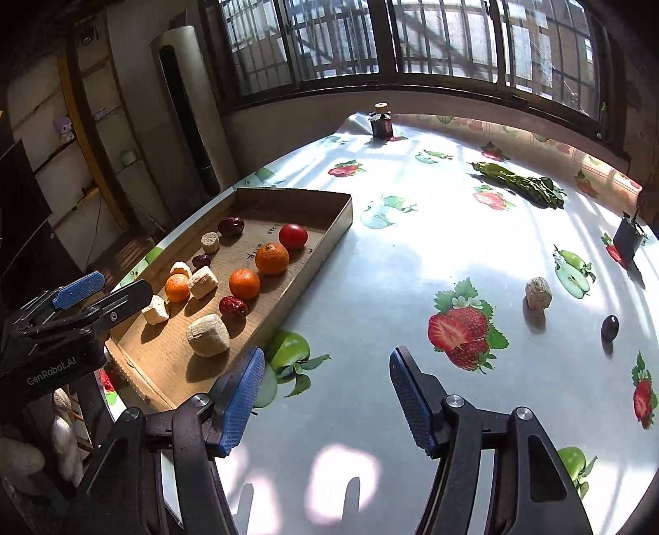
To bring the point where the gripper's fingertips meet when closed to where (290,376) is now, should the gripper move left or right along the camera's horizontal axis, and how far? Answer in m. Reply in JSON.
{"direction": "left", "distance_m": 0.028}

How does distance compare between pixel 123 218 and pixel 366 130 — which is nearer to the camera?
pixel 366 130

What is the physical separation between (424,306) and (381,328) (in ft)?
0.15

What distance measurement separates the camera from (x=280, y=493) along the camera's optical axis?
0.12 metres

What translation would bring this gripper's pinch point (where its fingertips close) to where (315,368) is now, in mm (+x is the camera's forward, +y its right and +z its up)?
(60, -9, -29)

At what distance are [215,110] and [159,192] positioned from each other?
2.532ft

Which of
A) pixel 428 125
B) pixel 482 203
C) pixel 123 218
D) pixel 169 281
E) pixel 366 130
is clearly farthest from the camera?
pixel 123 218

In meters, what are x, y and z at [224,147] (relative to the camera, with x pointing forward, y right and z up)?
(1.644, -0.786, 1.066)

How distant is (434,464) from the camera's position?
0.403 feet

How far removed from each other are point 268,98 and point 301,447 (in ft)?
6.58

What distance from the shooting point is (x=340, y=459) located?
138 mm

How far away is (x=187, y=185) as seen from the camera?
1.73 metres

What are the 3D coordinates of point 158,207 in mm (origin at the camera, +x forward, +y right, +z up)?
(1630, -1327, 611)

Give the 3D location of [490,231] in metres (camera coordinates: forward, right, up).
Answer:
(0.264, 0.207, 0.066)

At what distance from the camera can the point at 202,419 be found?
2.61 inches

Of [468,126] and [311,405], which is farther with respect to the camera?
[468,126]

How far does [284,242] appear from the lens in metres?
0.28

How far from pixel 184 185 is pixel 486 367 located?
2.19 metres

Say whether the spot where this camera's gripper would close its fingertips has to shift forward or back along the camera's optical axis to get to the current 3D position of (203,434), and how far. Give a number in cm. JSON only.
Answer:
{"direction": "back", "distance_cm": 6.9}

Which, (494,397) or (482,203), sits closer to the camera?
(494,397)

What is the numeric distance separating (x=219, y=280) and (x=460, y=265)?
0.868 ft

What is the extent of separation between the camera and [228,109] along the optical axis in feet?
5.15

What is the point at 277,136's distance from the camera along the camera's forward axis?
60.56 inches

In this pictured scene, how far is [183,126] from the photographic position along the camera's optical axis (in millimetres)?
1356

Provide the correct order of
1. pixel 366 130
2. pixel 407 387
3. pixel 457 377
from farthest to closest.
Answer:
pixel 366 130
pixel 457 377
pixel 407 387

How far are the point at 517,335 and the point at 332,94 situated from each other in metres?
1.48

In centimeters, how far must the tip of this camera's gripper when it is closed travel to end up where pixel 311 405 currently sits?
6.6
